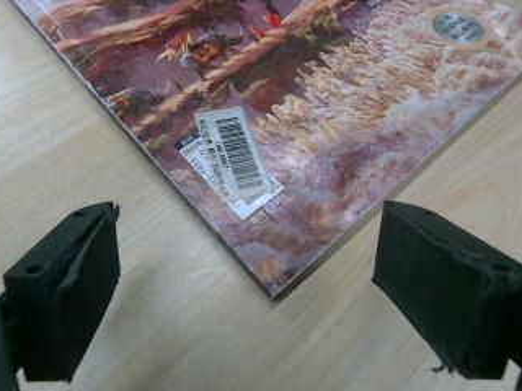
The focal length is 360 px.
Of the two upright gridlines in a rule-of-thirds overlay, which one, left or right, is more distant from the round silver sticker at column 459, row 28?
left
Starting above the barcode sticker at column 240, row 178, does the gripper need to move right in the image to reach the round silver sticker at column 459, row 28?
yes
